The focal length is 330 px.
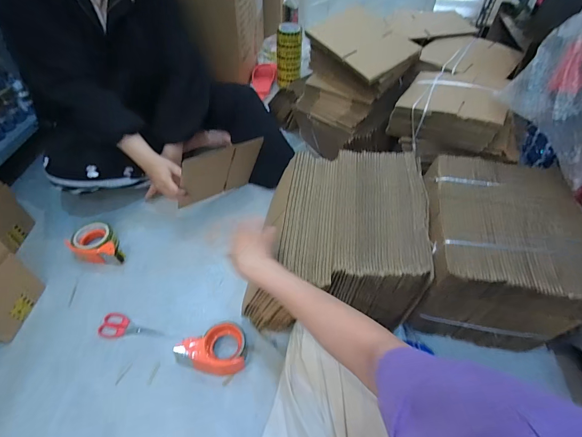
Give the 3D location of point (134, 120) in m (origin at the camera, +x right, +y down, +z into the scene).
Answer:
(-0.444, -0.278, 0.934)

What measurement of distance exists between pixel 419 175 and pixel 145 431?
0.775 m

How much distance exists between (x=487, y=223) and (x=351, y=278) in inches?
12.37

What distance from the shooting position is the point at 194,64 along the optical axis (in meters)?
1.009

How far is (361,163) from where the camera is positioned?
2.499ft

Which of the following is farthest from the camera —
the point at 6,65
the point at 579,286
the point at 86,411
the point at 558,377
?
the point at 6,65

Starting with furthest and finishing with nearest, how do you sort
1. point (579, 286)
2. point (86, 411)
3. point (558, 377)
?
point (558, 377), point (86, 411), point (579, 286)

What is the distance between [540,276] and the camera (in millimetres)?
571

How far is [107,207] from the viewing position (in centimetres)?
101.6

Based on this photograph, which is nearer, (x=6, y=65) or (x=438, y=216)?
(x=438, y=216)

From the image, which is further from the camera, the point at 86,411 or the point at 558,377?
the point at 558,377

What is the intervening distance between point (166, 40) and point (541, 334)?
3.835ft

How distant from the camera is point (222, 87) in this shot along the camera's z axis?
1.105 meters

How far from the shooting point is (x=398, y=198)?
0.696 metres

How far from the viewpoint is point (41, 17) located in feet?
2.611

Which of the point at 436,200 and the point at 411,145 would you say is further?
the point at 411,145

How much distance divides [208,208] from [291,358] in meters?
0.551

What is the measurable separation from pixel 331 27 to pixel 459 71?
0.427 metres

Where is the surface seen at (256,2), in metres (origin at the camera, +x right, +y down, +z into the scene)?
(-0.147, -0.907, 1.404)

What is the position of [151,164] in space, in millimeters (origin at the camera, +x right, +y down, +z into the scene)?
(-364, -139, 855)

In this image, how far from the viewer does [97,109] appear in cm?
89.3

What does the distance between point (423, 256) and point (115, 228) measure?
835 millimetres

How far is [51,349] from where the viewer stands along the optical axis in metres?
0.725
